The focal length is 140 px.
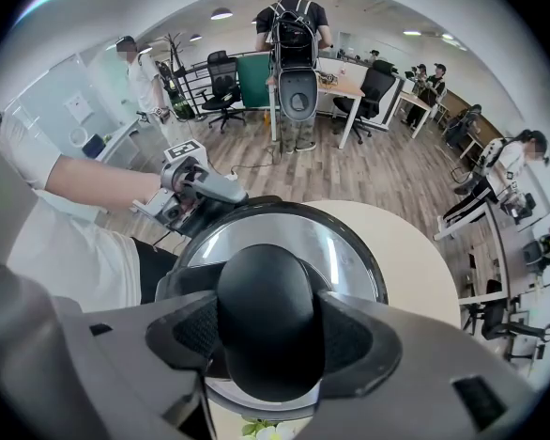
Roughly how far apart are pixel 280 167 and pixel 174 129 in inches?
50.05

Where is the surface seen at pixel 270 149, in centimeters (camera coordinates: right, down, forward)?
(-5.0, -90.1, 171.6)

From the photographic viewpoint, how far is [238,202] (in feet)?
0.58

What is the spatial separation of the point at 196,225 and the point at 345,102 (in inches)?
95.20

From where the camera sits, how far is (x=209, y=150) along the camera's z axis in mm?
1780

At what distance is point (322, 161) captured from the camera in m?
1.60

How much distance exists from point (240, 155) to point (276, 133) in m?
0.58

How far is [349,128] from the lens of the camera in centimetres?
142.1

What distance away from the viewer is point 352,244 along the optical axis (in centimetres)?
12.8

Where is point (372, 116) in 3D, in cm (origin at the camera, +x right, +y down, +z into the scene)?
(132.2, -140.4, 145.9)

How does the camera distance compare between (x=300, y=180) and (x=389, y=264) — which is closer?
(x=389, y=264)

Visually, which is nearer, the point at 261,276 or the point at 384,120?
the point at 261,276

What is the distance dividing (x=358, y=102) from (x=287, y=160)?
102.5cm

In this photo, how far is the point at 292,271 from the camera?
87 mm

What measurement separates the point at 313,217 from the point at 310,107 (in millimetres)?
1377

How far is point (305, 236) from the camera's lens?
12.9cm

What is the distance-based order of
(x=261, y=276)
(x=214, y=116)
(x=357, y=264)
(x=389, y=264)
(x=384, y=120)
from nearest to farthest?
(x=261, y=276), (x=357, y=264), (x=389, y=264), (x=384, y=120), (x=214, y=116)

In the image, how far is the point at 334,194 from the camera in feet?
4.52

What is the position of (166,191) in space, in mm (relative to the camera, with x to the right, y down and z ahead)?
(-175, -47, 193)

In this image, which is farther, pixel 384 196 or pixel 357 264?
pixel 384 196

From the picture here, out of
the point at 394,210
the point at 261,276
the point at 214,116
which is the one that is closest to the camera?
the point at 261,276

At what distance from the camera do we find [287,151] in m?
1.67

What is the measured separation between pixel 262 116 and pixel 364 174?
6.420 ft
